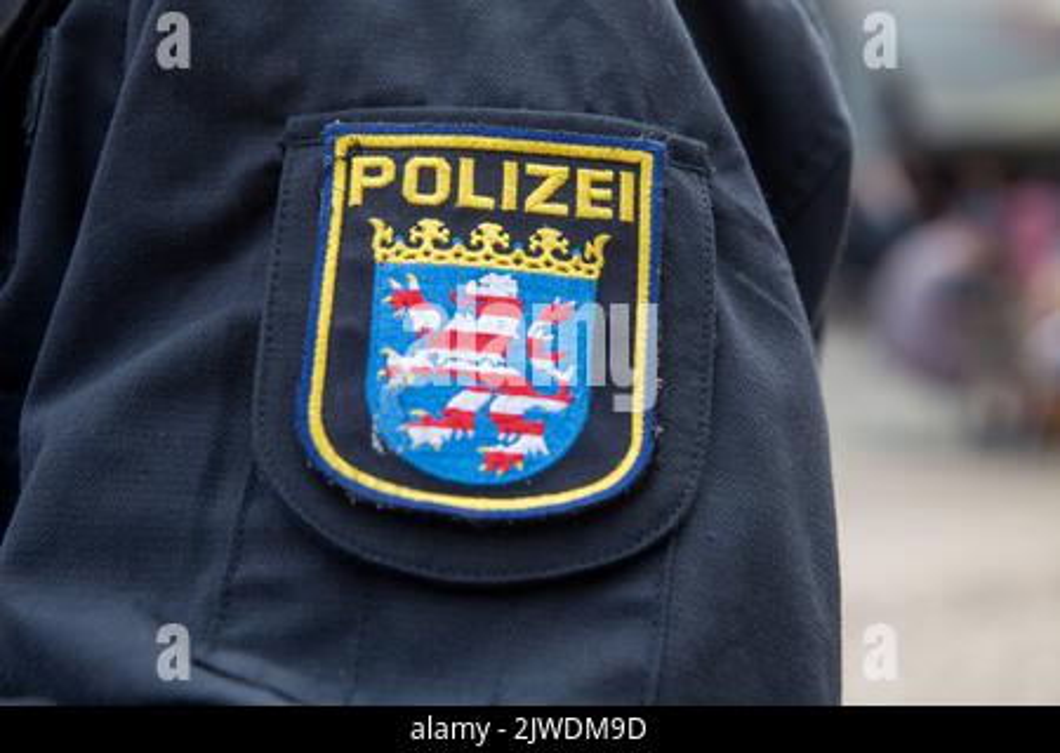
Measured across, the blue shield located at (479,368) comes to 5 cm.
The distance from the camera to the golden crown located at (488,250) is 66 cm.
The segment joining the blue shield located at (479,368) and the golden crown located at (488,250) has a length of 3 cm.
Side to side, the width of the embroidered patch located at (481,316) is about 8 cm.
